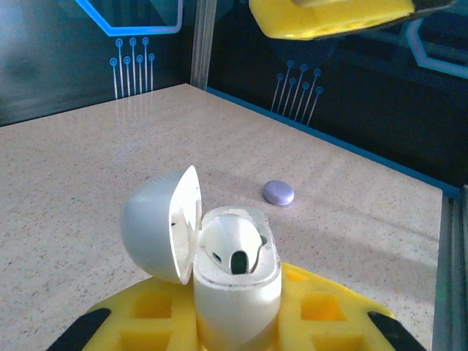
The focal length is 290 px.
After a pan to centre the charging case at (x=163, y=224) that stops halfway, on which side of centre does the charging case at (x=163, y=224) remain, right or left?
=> left
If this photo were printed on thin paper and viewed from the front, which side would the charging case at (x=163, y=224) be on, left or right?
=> left
